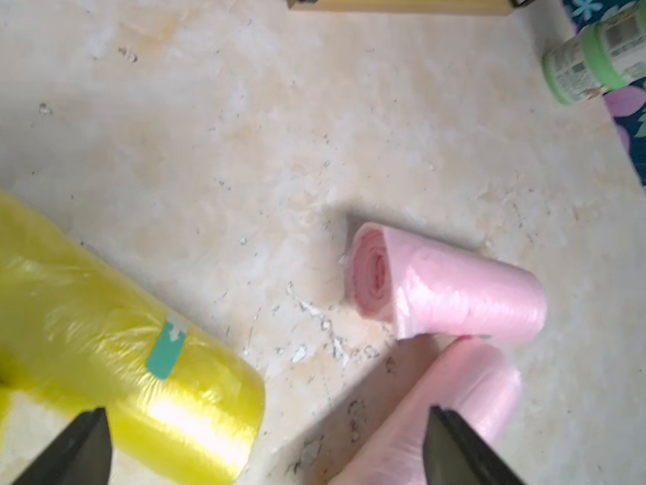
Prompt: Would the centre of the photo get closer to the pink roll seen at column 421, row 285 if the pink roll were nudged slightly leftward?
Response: yes

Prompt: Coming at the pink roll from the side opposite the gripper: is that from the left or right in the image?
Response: right

